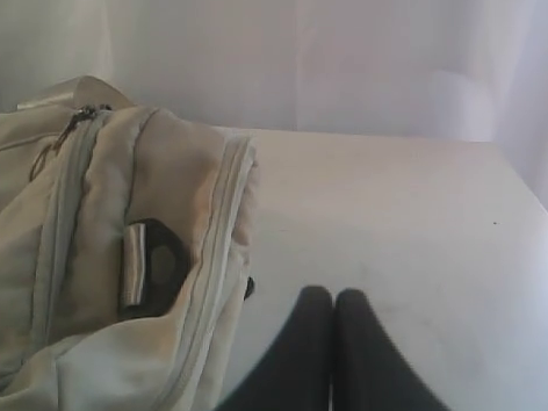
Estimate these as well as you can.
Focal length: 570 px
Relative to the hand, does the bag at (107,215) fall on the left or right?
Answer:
left
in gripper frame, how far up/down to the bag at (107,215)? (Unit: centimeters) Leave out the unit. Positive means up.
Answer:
-3.9
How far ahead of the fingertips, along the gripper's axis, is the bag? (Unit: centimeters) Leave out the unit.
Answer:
14.7
